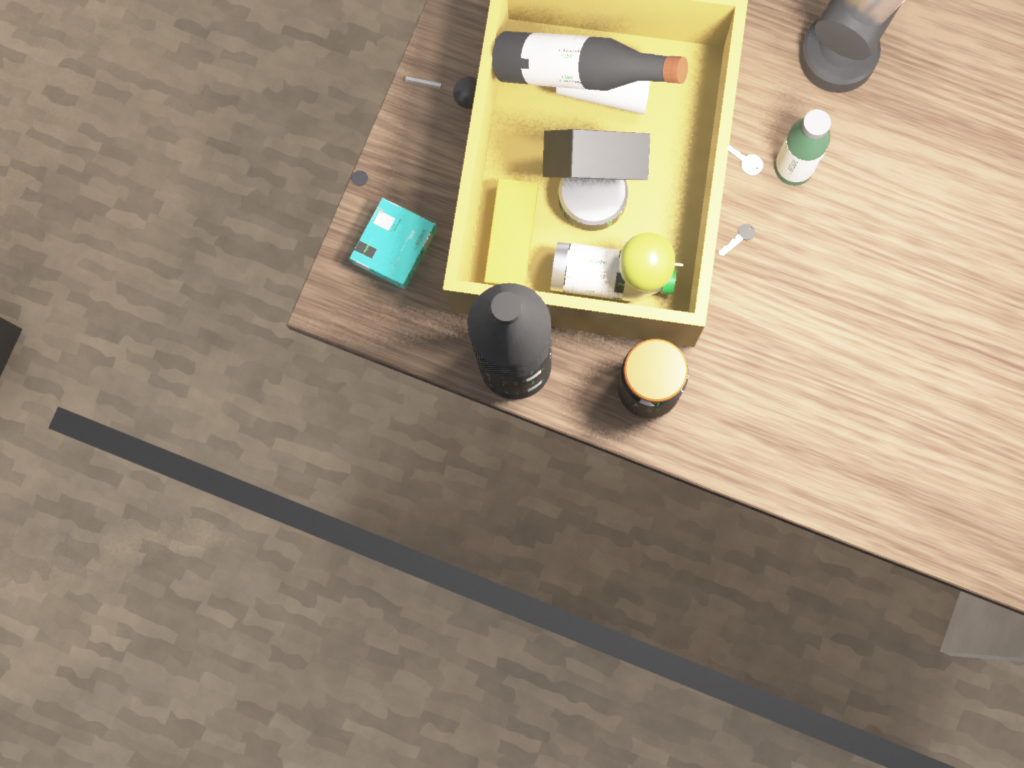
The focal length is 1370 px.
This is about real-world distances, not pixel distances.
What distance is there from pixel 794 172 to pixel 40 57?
5.461 feet

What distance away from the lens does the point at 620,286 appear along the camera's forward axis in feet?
5.326

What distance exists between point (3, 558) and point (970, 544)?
172.3 cm

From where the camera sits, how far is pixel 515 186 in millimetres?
1668

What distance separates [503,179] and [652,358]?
0.307 m

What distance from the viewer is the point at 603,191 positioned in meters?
1.661

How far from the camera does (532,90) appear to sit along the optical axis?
1.723m

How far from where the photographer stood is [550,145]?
1601mm

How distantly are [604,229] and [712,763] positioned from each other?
1138 mm

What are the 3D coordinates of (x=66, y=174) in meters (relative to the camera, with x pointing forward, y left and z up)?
(2.624, 0.855, 0.402)

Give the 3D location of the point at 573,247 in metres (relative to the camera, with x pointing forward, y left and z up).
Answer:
(1.633, -0.073, 0.163)

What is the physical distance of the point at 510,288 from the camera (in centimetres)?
142.2

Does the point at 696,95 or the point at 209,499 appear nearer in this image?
the point at 696,95

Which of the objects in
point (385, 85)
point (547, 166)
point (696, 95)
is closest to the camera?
point (547, 166)

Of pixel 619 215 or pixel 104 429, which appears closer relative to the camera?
pixel 104 429

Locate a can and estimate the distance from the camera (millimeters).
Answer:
(592, 202), 1659 millimeters

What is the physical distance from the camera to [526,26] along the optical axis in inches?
68.43

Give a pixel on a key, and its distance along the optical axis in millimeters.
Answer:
[740,237], 1683 millimeters

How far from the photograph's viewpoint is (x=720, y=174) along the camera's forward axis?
157.5 centimetres
